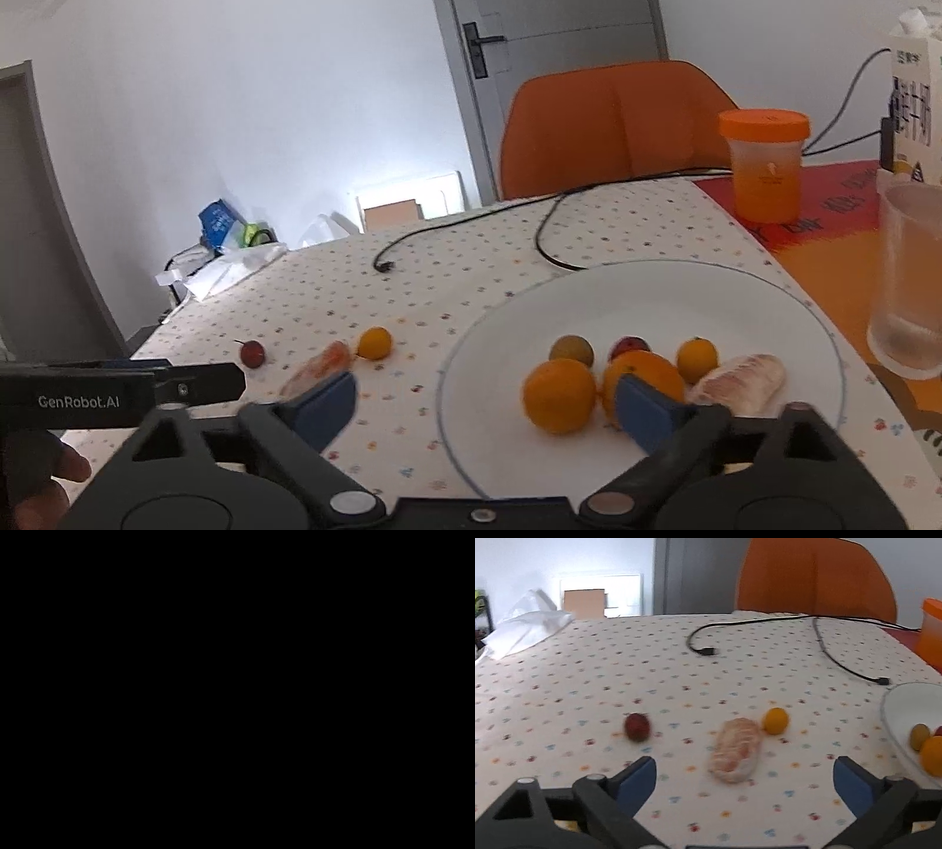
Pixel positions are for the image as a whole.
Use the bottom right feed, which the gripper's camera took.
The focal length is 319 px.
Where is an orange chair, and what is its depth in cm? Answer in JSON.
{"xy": [814, 575], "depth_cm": 82.0}
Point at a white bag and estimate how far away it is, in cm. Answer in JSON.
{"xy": [528, 626], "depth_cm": 37.1}
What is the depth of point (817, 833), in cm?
20.8
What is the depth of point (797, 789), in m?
0.243
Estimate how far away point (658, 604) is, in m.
1.688
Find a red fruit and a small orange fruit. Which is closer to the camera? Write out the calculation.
Red fruit: pixel (637, 727), depth: about 25.9 cm
Small orange fruit: pixel (776, 720), depth: about 29.2 cm
Comparison: 25.9 < 29.2
Answer: red fruit
